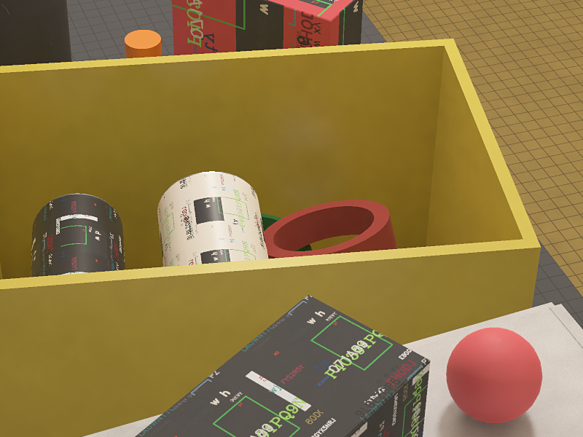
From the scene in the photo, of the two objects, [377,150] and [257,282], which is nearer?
[257,282]

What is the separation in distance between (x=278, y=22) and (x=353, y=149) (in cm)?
12.2

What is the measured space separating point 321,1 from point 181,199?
26.1 cm

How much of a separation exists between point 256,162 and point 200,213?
0.607 feet

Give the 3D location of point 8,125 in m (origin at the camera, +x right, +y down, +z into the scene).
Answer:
(-0.219, -0.072, 1.183)

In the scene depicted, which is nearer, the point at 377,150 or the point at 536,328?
the point at 536,328

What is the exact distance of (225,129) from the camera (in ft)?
3.981

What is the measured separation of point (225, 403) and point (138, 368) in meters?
0.393

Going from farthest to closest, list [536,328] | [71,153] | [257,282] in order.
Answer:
[71,153]
[257,282]
[536,328]

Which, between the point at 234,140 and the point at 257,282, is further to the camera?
the point at 234,140

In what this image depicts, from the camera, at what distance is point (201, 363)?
3.355 feet

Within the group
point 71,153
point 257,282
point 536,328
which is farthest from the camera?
point 71,153

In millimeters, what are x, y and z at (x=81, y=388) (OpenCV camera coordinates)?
(-140, 114, 1022)

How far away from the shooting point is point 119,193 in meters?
1.238

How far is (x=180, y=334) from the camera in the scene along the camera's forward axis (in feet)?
3.293

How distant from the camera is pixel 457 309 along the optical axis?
3.360 feet

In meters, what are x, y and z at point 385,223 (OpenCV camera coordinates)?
(0.067, 0.003, 1.096)

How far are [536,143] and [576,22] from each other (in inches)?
16.07

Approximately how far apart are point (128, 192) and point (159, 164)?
3.6 cm

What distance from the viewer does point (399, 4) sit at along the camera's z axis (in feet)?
9.480

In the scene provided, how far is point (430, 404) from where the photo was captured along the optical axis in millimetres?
744

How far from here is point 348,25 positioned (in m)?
1.261

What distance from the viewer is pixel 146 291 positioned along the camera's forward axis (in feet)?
3.204
